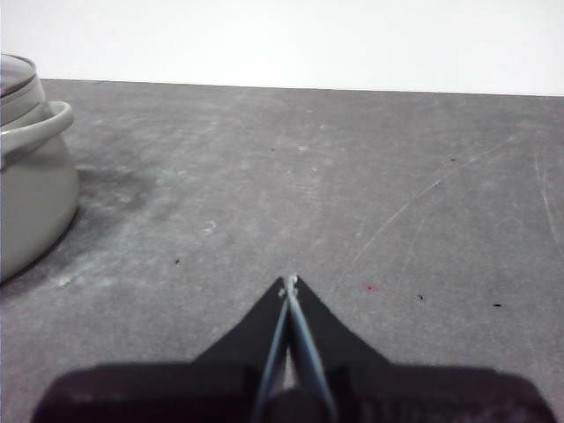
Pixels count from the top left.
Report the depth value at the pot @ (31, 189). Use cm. 29.6
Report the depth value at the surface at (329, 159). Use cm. 50.0
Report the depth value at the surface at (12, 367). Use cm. 25.0
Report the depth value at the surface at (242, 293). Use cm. 30.3
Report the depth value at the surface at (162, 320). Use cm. 28.2
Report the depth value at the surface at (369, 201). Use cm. 41.1
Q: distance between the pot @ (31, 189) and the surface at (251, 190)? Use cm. 20.5
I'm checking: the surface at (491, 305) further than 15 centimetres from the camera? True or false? True.
